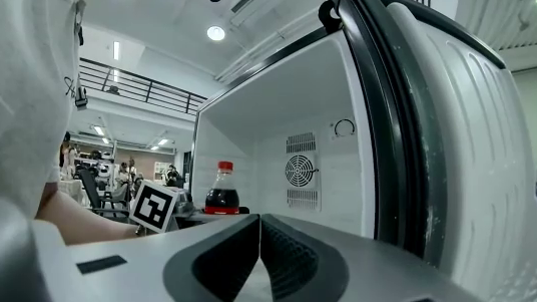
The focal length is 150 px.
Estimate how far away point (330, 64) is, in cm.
19.7
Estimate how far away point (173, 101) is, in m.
4.026
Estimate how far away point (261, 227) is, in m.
0.100
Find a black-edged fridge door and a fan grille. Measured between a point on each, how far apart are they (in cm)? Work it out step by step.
Black-edged fridge door: at (393, 119), depth: about 7.6 cm
Fan grille: at (301, 171), depth: about 37.9 cm
Difference in the image plane: about 9.5 cm
Depth difference = 37.9 - 7.6 = 30.3 cm
Total distance = sqrt(difference in the image plane^2 + depth difference^2) = sqrt(9.5^2 + 30.3^2) = 31.8 cm
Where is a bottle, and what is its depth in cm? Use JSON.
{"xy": [221, 193], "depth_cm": 24.8}
